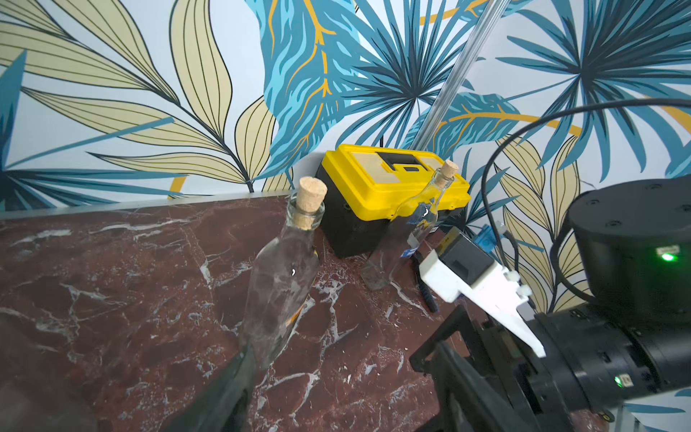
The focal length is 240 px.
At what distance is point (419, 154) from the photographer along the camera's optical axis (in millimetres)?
628

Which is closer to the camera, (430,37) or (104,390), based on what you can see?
(104,390)

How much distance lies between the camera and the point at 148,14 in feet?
1.062

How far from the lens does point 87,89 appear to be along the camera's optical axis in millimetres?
336

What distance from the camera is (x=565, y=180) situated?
55.0 cm

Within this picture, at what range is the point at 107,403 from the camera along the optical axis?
261mm

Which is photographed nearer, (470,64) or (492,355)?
(492,355)

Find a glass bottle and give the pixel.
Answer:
[296,316]

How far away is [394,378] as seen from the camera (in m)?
0.391

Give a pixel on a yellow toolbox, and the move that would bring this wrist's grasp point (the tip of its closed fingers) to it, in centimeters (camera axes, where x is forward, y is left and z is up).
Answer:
[393, 187], offset (35.7, -9.1, 10.0)

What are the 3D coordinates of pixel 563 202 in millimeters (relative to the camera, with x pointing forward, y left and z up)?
(558, -506, 28)

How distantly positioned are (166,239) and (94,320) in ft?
0.457

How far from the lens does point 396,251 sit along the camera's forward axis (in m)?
0.431

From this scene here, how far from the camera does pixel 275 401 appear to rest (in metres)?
0.315

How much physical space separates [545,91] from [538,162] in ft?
0.501

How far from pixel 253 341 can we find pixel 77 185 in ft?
1.284

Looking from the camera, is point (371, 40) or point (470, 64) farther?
point (470, 64)

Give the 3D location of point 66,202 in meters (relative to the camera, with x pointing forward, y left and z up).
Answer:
(0.405, 0.467, 0.020)

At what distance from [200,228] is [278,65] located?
32.0 cm
